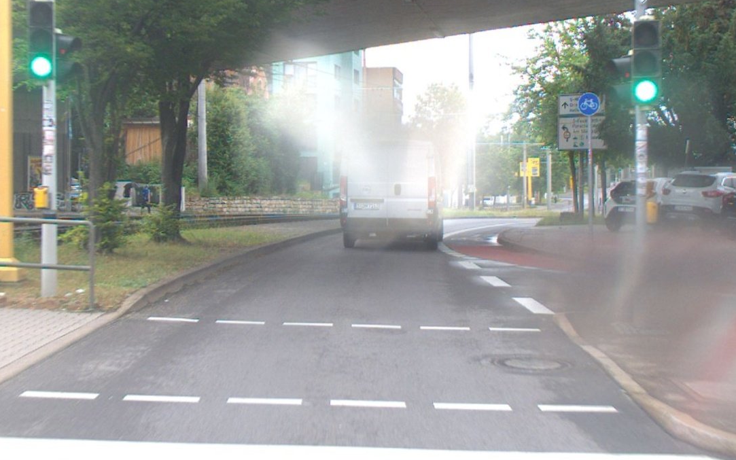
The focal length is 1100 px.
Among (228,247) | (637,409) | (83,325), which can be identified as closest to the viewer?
(637,409)

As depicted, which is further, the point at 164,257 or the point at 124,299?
the point at 164,257

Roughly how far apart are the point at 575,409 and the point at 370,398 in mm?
1359

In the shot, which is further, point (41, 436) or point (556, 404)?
point (556, 404)

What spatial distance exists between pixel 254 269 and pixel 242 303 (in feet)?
14.8

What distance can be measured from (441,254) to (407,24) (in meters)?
15.1

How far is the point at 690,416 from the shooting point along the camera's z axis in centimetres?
674

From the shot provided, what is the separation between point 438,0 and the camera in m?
31.3

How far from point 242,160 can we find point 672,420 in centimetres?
6904

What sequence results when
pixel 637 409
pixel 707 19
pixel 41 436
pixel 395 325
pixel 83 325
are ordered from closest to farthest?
pixel 41 436, pixel 637 409, pixel 83 325, pixel 395 325, pixel 707 19

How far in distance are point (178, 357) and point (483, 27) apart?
2804 centimetres

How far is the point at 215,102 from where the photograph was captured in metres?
74.1

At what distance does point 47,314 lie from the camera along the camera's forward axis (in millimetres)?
11041

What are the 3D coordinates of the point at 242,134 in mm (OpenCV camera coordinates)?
(-8524, -6184, 74259)

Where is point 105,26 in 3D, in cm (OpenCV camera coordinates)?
(-356, -264, 1462)

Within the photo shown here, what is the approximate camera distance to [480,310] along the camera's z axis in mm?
12663

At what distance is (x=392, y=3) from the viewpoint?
1252 inches

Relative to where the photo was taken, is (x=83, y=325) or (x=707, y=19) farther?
(x=707, y=19)

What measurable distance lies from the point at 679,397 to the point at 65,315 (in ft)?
20.9

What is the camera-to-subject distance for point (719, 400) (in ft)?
21.9

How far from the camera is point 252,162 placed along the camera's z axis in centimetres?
7640

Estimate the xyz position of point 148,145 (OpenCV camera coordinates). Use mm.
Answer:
(-15284, -5553, 75417)

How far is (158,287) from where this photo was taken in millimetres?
13123
